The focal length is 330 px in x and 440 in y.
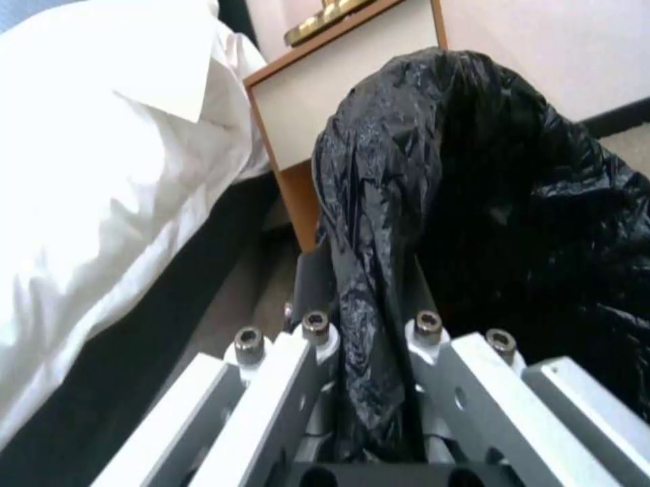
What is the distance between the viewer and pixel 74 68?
44.4 centimetres

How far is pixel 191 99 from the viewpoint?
1.433 ft

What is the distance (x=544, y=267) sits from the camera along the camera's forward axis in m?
0.188

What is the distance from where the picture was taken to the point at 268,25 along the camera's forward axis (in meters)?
0.935

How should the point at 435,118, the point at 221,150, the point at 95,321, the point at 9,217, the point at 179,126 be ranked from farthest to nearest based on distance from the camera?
the point at 221,150 → the point at 179,126 → the point at 95,321 → the point at 9,217 → the point at 435,118

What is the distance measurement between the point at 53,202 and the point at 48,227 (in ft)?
0.075

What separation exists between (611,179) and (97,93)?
54.7 centimetres

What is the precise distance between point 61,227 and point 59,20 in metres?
0.293

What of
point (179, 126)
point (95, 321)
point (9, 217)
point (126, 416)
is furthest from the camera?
point (179, 126)

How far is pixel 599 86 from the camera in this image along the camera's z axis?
792 mm

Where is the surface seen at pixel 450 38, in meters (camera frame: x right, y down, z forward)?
(0.313, -0.397, 0.836)

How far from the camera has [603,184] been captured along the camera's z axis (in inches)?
6.71

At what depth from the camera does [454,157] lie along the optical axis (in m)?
0.158

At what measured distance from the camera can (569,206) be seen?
0.576ft

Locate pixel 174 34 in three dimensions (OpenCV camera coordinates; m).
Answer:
(-0.209, -0.215, 0.444)

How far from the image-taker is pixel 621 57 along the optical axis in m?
0.761

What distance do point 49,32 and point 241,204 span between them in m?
0.371

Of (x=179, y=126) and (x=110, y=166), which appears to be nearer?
(x=110, y=166)

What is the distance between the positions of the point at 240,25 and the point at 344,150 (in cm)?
94.2

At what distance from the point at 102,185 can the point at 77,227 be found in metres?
0.052

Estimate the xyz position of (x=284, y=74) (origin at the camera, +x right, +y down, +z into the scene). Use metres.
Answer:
(-0.085, -0.252, 0.645)

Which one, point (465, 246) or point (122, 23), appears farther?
point (122, 23)

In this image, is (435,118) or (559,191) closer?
(435,118)
